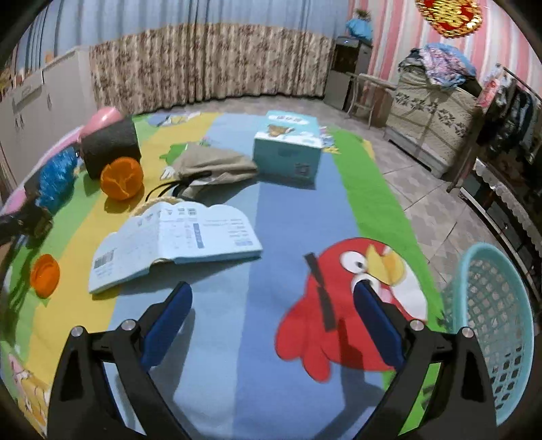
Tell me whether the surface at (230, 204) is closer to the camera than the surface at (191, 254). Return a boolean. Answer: False
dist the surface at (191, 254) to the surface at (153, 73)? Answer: 226cm.
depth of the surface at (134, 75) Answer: 132cm.
